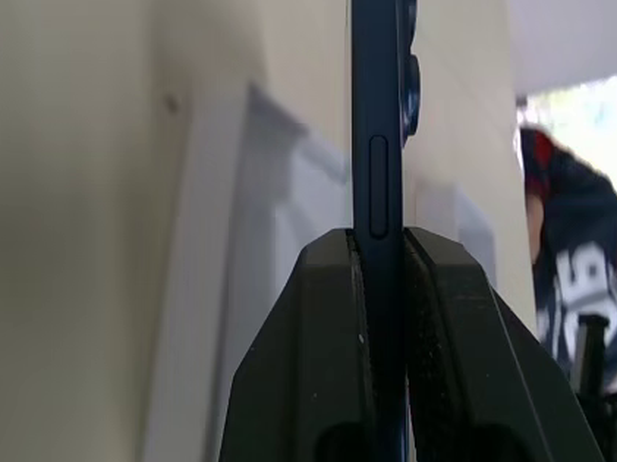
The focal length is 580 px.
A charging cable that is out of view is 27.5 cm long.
(1) Find the distance between the phone at pixel (377, 107) and the camera. Give it in mm. No need to be exact.
Solution: 93
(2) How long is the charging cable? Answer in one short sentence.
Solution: The charging cable is 27.5 cm long.
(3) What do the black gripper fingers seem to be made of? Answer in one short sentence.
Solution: They seem to be made of black plastic or rubber.
(4) How much farther away does point (131, 123) sit than point (444, 248)? Give it in mm. No need to be exact.
Solution: 69
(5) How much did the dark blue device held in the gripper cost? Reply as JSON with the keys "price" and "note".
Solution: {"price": null, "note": "The price can't be told from the photo."}
(6) How far are the phone at pixel (377, 107) and point (131, 123) from each other? Give it in mm. No need to be exact.
Solution: 86
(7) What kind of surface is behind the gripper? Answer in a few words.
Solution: A plain, pale cream surface.
